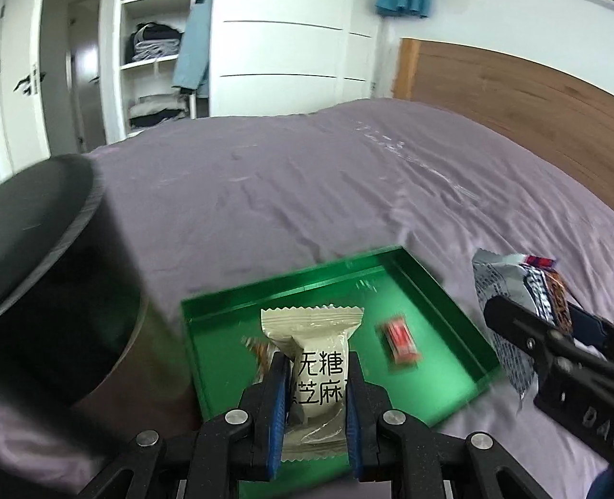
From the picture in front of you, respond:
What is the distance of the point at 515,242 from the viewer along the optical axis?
0.445 m

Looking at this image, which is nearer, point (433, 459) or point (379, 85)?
point (433, 459)

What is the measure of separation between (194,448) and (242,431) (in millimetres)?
15

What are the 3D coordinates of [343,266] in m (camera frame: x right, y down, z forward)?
(0.046, 0.021, 0.372)

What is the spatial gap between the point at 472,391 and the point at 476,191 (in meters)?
0.470

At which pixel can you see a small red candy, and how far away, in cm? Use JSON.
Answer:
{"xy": [399, 343], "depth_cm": 28.8}

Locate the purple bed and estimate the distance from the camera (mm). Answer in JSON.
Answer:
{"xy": [311, 192], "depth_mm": 525}

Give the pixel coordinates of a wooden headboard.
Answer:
(551, 120)

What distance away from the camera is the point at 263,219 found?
44.9 cm

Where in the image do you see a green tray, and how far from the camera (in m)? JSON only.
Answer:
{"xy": [449, 316], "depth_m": 0.324}

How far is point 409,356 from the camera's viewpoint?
27.7 cm

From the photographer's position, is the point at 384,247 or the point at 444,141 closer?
the point at 384,247

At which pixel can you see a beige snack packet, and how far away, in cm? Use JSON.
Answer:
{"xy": [316, 359], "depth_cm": 9.5}

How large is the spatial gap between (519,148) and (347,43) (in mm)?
1176

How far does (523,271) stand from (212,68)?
1.450m

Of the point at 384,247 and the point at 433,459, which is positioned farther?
the point at 384,247

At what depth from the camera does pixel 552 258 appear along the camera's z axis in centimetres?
40.3

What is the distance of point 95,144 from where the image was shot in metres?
2.457

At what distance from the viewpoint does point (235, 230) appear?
424 millimetres

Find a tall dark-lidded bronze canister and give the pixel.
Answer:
[38,306]

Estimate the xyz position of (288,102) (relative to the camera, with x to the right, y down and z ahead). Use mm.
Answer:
(-97, -770, 1406)

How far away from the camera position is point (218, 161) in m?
0.636

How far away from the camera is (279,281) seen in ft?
1.114
